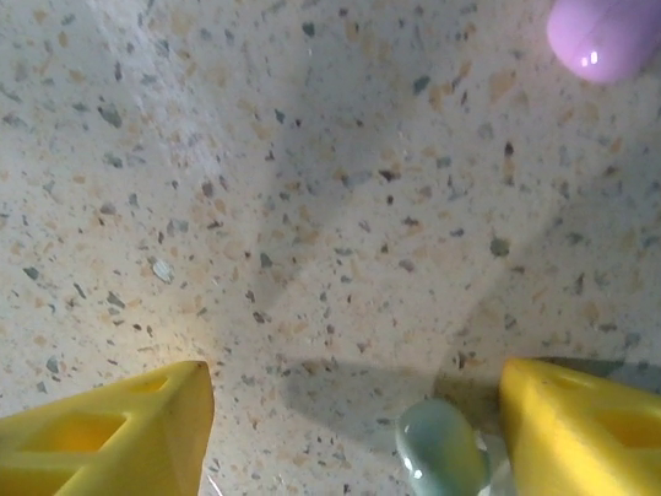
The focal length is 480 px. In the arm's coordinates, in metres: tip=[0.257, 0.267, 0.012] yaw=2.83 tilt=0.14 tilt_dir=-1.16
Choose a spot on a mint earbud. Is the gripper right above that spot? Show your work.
Mint earbud: pixel (443, 454)
Going straight down, the gripper lands at: (355, 375)
Gap right in the picture ≈ 0.017 m
Gap up in the picture ≈ -0.007 m
Picture right, in the arm's axes = (cos(yaw), sin(yaw)) = (cos(2.83), sin(2.83)) = (-0.952, 0.307)
Picture up, in the arm's axes = (-sin(yaw), cos(yaw)) = (-0.307, -0.952)
Move = gap right × picture right + gap up × picture up = 0.017 × (-0.952, 0.307) + (-0.007) × (-0.307, -0.952) = (-0.014, 0.012) m
Goal = tip + move = (0.257, 0.267) + (-0.014, 0.012) = (0.243, 0.279) m
Length of the move = √((-0.014)² + 0.012²) = 0.018 m
Lined up (within 0.02 m)? 0.018 < 0.02, so yes
